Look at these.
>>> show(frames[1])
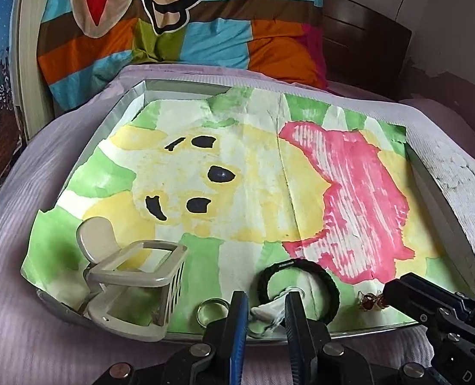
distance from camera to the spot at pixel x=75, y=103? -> about 97.1 cm
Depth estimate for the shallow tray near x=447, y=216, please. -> about 23.0 cm
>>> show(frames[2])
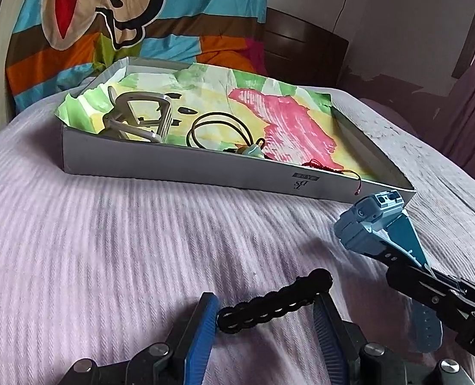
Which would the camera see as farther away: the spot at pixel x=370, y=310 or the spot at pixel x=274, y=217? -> the spot at pixel x=274, y=217
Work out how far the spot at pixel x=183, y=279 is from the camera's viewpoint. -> about 11.9 cm
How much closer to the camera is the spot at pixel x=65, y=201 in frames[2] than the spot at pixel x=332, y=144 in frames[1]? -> 15.7 cm
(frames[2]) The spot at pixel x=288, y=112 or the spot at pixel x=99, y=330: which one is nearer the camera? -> the spot at pixel x=99, y=330
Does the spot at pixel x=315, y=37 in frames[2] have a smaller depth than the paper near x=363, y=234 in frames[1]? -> no
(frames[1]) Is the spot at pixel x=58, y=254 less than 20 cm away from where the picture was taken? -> yes
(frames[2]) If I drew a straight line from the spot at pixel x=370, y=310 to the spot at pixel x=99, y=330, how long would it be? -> about 15.3 cm
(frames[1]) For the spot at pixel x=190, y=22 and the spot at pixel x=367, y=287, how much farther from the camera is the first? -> about 80.6 cm
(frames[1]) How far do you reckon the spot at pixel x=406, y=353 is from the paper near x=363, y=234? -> about 11.0 cm
